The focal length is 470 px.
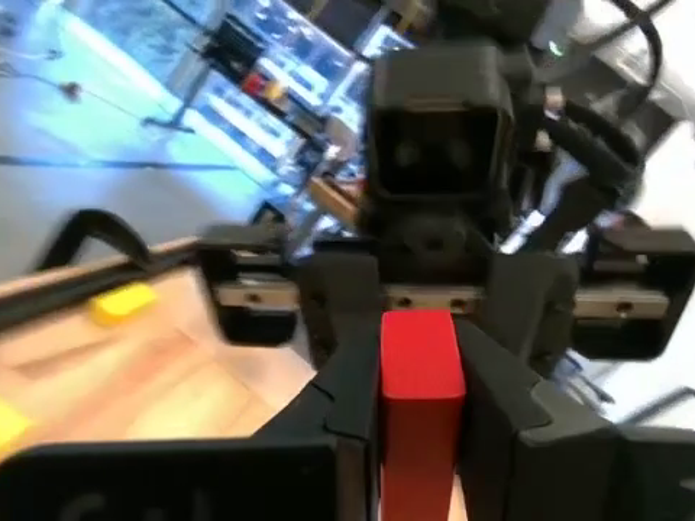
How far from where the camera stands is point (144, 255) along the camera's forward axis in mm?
514

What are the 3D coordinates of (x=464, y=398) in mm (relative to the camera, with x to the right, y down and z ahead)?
(19, 23, 77)

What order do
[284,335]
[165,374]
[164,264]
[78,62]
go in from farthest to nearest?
1. [78,62]
2. [164,264]
3. [165,374]
4. [284,335]

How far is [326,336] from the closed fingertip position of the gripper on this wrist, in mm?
65

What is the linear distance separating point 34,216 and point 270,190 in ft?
8.208

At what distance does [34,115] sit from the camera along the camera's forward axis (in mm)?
2846

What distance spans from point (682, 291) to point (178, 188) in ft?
11.468

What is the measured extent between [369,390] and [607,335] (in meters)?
0.151

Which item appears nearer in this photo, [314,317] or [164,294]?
[314,317]

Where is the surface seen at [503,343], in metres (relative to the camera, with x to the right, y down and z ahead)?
(0.052, 0.028, 0.154)

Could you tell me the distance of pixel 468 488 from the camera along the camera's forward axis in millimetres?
78

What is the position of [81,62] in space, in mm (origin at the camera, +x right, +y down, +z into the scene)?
(-2315, -1723, 4146)

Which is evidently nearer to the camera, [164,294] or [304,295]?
[304,295]

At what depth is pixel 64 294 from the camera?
41.3cm

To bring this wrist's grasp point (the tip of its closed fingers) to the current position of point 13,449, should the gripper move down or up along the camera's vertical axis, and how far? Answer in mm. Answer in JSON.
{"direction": "down", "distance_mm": 88}

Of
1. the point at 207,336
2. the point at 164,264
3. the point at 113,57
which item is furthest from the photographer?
the point at 113,57

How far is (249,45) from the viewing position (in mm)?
4041

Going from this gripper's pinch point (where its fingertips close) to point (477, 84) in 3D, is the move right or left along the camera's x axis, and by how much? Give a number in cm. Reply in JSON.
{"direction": "right", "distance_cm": 2.8}

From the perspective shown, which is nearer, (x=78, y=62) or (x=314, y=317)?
(x=314, y=317)

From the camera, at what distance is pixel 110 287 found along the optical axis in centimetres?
46.9

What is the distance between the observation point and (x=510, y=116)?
0.152 m

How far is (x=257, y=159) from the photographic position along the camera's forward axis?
4380 mm

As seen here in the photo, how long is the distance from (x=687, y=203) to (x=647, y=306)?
15.638 ft

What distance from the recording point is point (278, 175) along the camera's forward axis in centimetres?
438.1

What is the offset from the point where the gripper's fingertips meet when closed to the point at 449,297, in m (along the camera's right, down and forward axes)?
(0.024, -0.007, 0.063)

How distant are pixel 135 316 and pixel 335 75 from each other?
4.318 metres

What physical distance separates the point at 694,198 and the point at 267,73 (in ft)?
12.733
